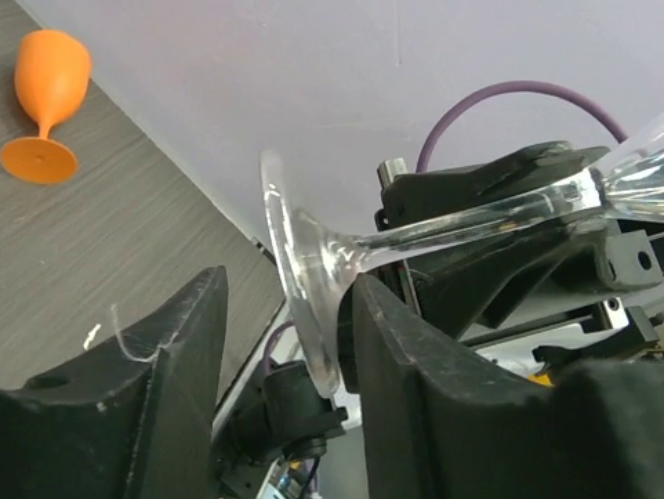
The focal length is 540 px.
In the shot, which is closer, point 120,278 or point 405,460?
point 405,460

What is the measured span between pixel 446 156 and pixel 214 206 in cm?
32.3

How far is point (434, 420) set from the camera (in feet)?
0.206

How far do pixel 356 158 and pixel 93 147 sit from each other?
339mm

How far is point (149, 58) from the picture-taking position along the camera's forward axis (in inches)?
28.78

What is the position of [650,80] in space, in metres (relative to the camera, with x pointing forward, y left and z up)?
(0.574, -0.332, 0.176)

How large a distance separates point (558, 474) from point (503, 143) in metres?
0.649

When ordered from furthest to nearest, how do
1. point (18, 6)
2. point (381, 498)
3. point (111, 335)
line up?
point (18, 6)
point (111, 335)
point (381, 498)

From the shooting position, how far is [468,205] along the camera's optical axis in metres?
0.166

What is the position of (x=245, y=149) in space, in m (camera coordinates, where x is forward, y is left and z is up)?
(0.764, 0.125, 0.143)

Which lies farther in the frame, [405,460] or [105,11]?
[105,11]

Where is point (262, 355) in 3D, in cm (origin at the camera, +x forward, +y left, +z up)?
(67.3, 8.6, -13.1)

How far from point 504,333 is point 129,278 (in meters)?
0.486

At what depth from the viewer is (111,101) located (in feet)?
2.349

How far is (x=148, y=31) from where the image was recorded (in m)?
0.709

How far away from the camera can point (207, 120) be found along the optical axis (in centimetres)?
75.6

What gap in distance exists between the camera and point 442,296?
186mm

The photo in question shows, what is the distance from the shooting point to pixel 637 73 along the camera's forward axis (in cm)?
57.5

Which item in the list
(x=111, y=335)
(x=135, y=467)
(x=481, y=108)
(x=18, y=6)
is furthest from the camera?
(x=18, y=6)

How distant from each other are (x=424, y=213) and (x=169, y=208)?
0.564 metres

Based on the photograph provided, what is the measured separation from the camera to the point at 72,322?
52.9 centimetres

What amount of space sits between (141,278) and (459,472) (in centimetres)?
60.1
